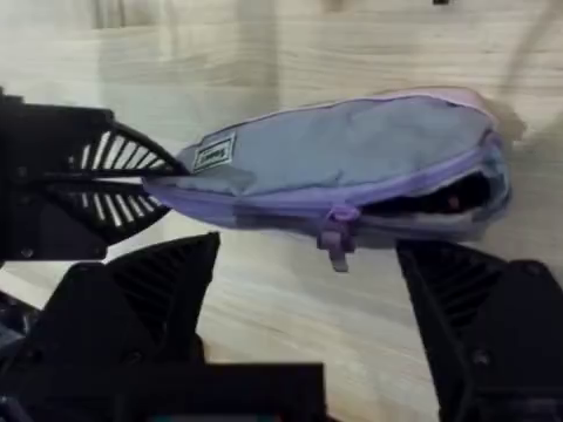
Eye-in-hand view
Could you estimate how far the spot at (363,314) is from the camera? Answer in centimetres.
31.7 centimetres.
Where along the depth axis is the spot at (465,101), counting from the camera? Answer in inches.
8.8 inches.
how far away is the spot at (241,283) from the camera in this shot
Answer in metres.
0.381 metres.
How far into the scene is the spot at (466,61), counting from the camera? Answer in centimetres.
22.8 centimetres.
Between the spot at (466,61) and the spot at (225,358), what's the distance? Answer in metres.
0.337 metres.
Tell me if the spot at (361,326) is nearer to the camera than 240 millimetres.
Nope.
